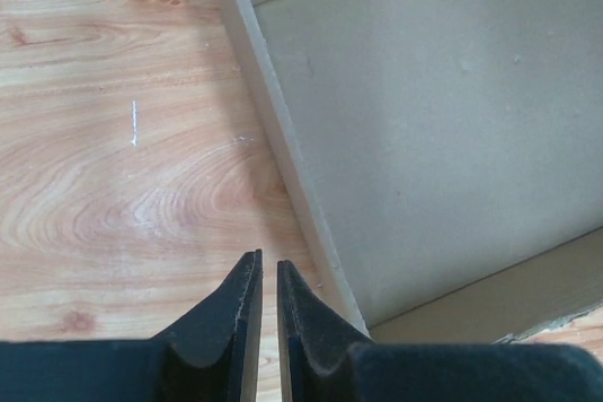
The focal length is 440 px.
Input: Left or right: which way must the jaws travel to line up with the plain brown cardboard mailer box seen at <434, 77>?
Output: Right.
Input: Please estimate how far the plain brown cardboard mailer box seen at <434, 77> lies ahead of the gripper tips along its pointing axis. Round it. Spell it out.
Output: Twelve centimetres.
